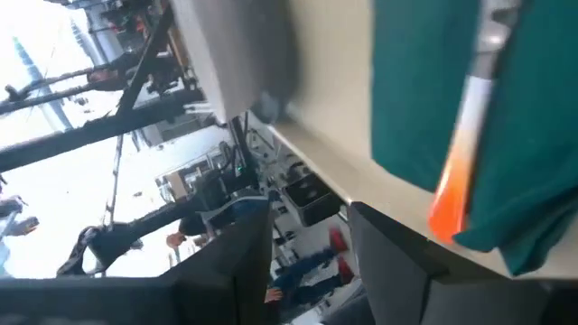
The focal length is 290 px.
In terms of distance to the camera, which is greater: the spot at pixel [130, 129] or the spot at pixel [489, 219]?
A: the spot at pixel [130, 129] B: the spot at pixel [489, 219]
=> A: the spot at pixel [130, 129]
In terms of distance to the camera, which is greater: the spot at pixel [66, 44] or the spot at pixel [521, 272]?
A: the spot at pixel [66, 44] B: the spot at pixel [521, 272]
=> A: the spot at pixel [66, 44]
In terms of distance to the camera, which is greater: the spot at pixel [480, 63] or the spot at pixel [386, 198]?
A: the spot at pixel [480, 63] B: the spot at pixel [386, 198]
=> B: the spot at pixel [386, 198]
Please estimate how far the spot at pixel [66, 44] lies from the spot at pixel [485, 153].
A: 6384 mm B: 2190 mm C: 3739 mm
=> C: 3739 mm
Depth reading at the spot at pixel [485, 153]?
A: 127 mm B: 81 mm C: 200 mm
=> A: 127 mm
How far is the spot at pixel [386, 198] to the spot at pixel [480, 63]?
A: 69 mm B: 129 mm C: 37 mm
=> B: 129 mm
